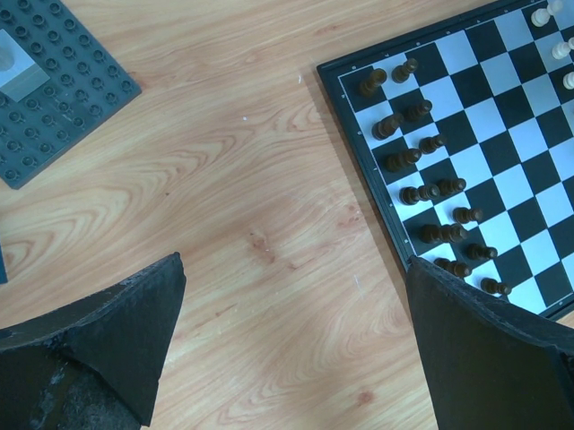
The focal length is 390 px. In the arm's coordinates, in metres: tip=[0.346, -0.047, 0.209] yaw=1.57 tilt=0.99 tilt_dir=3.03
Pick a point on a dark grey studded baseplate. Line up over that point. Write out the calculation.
Dark grey studded baseplate: pixel (21, 133)
Going straight down, the gripper lands at: (256, 257)
Error right in the picture ≈ -0.189 m
Error up in the picture ≈ 0.095 m
Picture right, in the arm's axes = (cos(yaw), sin(yaw)) = (cos(1.57), sin(1.57)) = (0.001, 1.000)
Picture up, in the arm's axes = (-sin(yaw), cos(yaw)) = (-1.000, 0.001)
Move = error right · picture right + error up · picture up = -0.189 · (0.001, 1.000) + 0.095 · (-1.000, 0.001) = (-0.095, -0.189) m
Goal = tip + move = (0.346, -0.047) + (-0.095, -0.189) = (0.251, -0.236) m
Length of the move = √((-0.095)² + (-0.189)²) = 0.212 m
Lined up before the move (within 0.02 m)? 0.212 ≥ 0.02, so no
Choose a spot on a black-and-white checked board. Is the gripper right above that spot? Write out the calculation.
Black-and-white checked board: pixel (564, 224)
Going straight down, the gripper lands at: (256, 257)
Error right in the picture ≈ 0.309 m
Error up in the picture ≈ 0.038 m
Picture right, in the arm's axes = (cos(yaw), sin(yaw)) = (cos(1.57), sin(1.57)) = (0.001, 1.000)
Picture up, in the arm's axes = (-sin(yaw), cos(yaw)) = (-1.000, 0.001)
Move = error right · picture right + error up · picture up = 0.309 · (0.001, 1.000) + 0.038 · (-1.000, 0.001) = (-0.038, 0.309) m
Goal = tip + move = (0.346, -0.047) + (-0.038, 0.309) = (0.308, 0.262) m
Length of the move = √((-0.038)² + 0.309²) = 0.311 m
Lined up (within 0.02 m)? 0.311 ≥ 0.02, so no
